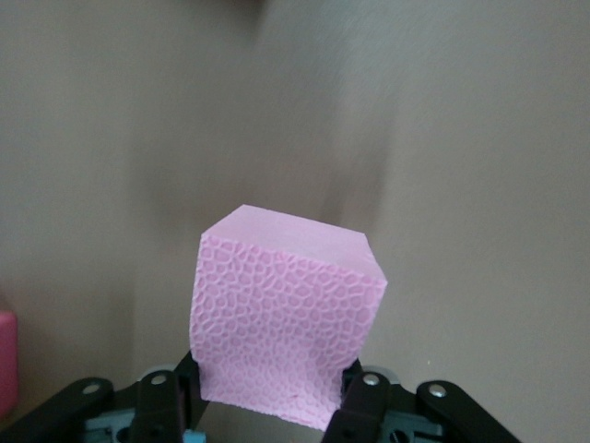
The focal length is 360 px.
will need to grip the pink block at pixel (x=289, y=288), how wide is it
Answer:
About 59 mm
